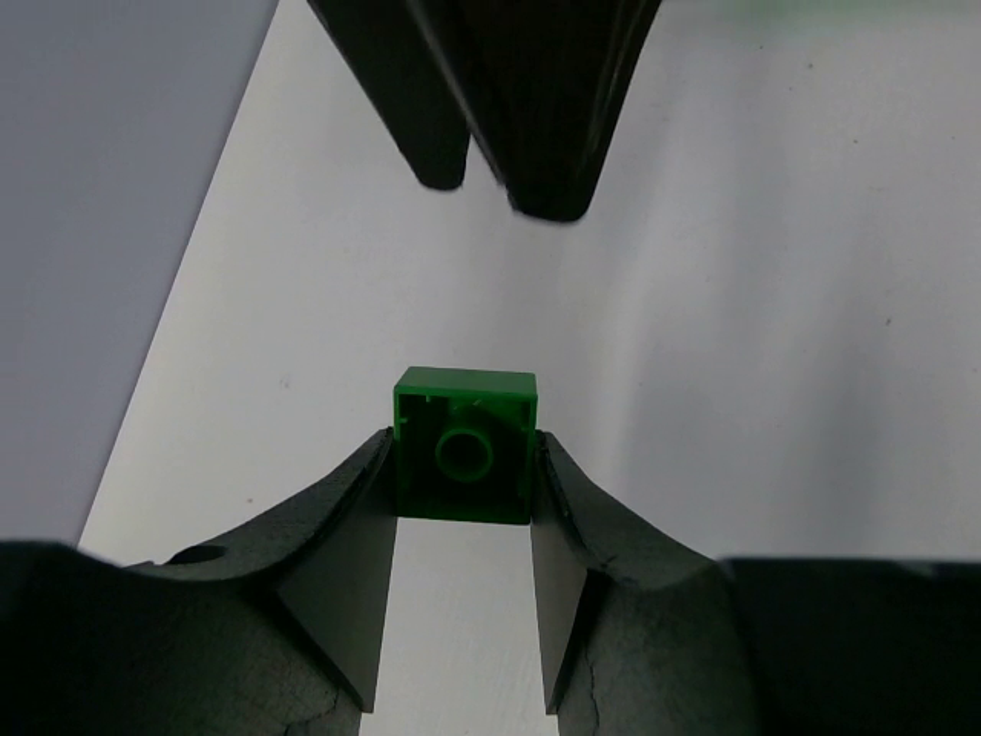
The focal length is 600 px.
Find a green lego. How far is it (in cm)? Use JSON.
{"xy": [465, 422], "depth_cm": 13.0}
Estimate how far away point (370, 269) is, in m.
0.42
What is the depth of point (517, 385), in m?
0.14
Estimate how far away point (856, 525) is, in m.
0.28
